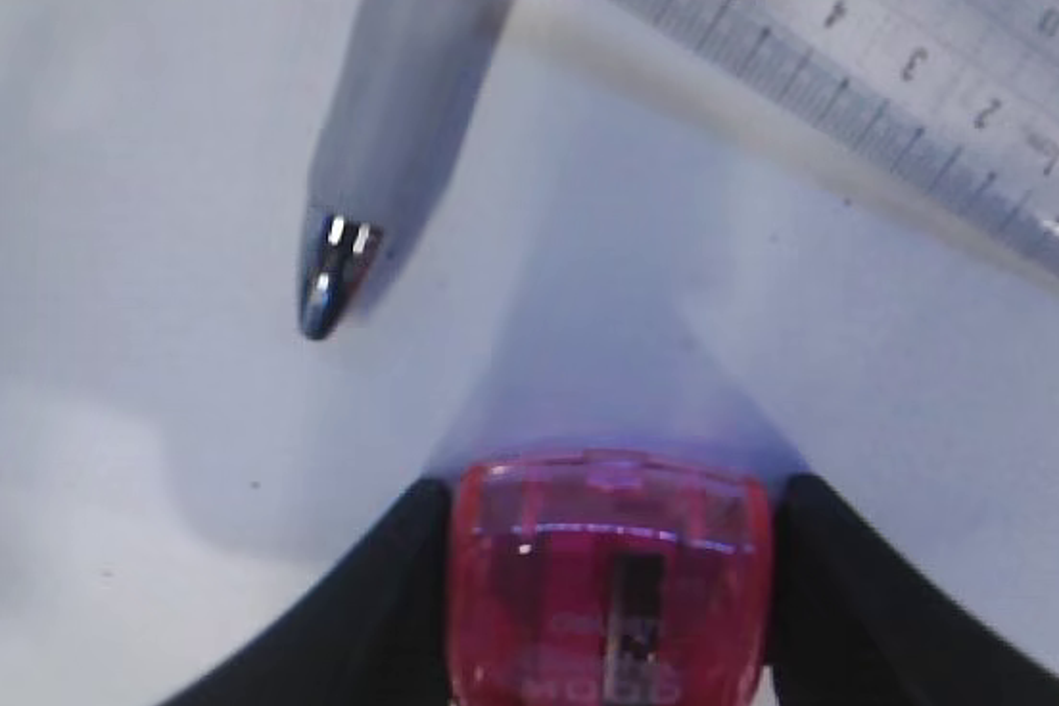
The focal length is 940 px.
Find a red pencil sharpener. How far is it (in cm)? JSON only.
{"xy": [605, 622], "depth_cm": 10.2}
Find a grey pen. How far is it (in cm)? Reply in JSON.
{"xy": [415, 56], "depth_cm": 9.5}
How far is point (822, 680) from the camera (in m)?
0.099
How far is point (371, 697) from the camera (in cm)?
8.2
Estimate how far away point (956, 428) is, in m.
0.116
